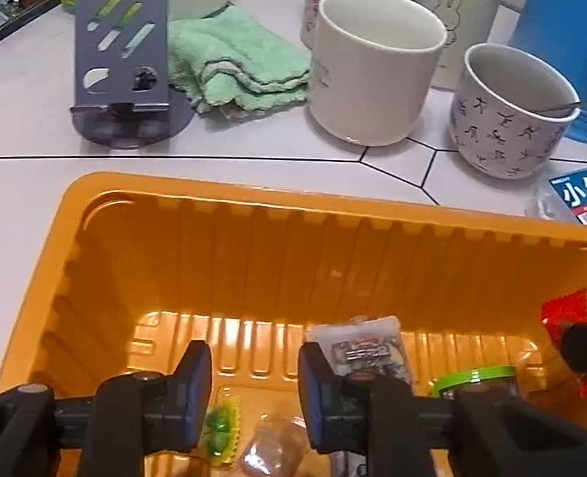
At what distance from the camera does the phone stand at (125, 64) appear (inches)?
approx. 12 in
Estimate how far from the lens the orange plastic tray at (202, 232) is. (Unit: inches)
approx. 9 in
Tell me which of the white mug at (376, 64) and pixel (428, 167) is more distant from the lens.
pixel (428, 167)
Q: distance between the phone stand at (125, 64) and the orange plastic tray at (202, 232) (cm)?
approx. 14 cm
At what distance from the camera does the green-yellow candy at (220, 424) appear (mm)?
approx. 213 mm
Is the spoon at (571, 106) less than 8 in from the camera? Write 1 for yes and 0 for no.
0
